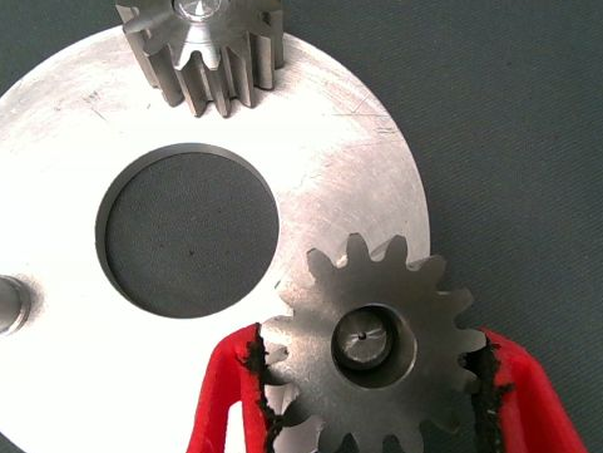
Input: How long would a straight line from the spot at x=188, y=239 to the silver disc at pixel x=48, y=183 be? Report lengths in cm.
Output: 4.0
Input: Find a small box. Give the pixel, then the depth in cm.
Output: Can't see any small box
